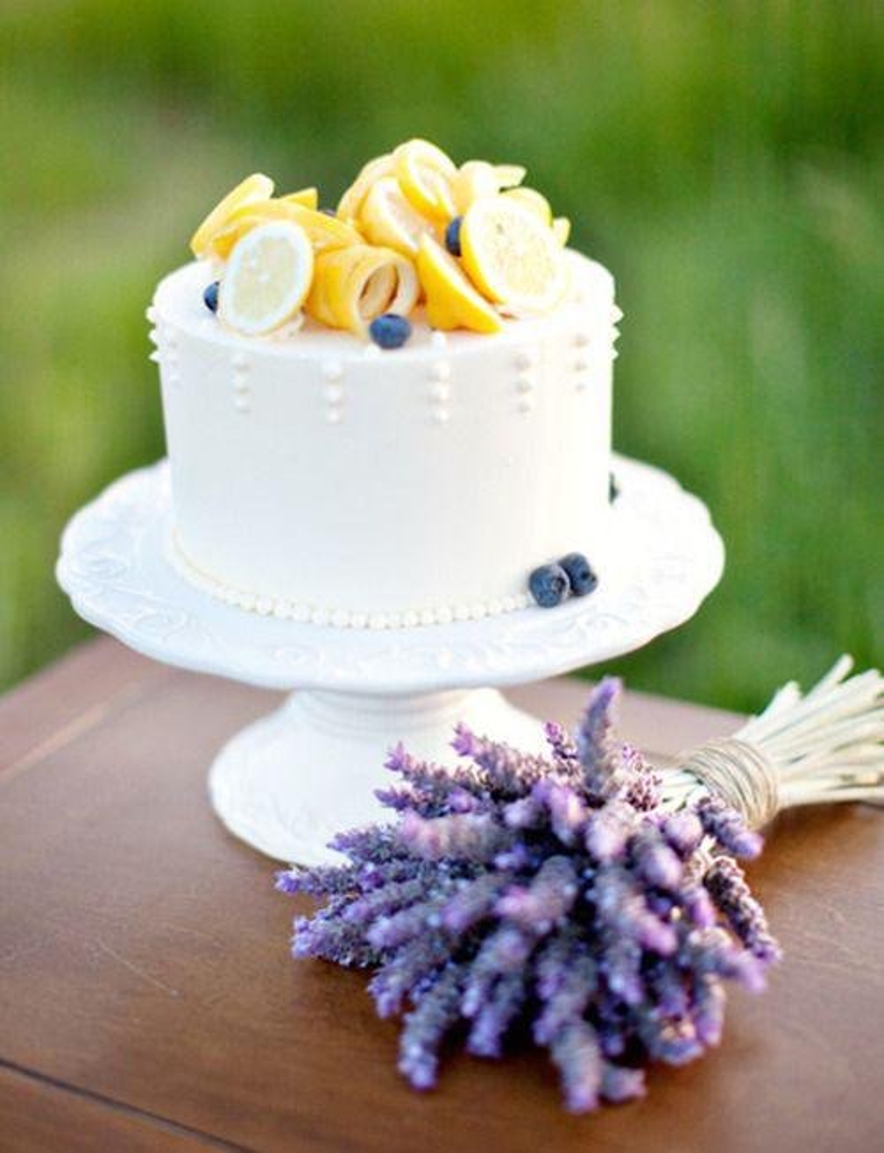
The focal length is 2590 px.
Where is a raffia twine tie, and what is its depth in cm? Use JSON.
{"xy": [736, 777], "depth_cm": 92.7}
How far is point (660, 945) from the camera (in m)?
0.781
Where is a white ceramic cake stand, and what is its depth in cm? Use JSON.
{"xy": [366, 665], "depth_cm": 86.9}
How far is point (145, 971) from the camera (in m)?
0.872
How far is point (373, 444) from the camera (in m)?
0.876
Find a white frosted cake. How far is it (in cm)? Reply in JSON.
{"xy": [382, 418], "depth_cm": 87.2}
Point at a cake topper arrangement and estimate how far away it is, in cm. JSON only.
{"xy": [386, 250], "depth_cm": 87.5}
